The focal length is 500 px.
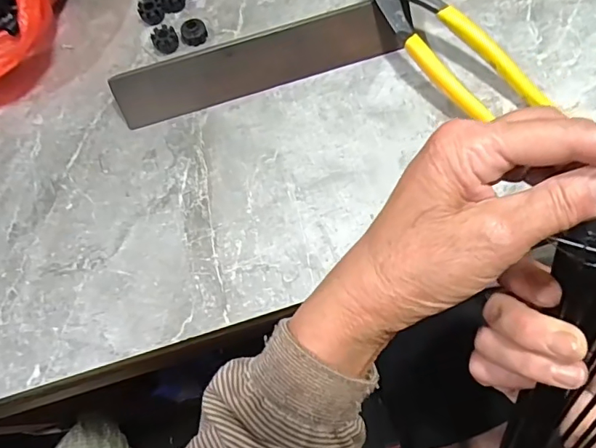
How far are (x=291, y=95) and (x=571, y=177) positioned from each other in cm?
20.7

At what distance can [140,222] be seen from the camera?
335mm

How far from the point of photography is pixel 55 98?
37.6cm

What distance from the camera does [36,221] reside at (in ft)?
1.117

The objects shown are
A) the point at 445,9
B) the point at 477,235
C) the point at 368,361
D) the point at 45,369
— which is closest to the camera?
the point at 477,235

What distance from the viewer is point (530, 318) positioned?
252mm

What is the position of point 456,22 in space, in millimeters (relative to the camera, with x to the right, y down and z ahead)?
(108, -137, 339)

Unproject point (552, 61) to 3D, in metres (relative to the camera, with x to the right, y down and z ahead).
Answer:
(0.181, -0.116, 0.356)

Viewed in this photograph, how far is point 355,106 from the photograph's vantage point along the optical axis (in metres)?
0.355

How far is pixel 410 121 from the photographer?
1.132 feet

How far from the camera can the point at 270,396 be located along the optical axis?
22.1 centimetres

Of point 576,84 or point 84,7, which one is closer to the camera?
point 576,84

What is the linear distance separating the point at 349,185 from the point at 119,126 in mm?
173

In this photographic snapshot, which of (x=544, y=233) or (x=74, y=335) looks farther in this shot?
(x=74, y=335)

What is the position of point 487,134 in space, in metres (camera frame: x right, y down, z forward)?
(0.077, -0.036, 0.202)

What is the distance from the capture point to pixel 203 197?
0.338 meters

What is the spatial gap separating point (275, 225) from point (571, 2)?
279mm

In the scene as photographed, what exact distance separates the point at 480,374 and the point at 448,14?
0.234 meters

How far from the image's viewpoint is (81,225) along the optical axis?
337 mm

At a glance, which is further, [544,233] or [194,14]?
[194,14]

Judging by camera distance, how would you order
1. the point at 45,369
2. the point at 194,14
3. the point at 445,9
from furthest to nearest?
the point at 194,14
the point at 445,9
the point at 45,369

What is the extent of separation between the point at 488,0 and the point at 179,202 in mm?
277

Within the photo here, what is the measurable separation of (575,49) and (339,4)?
176 millimetres
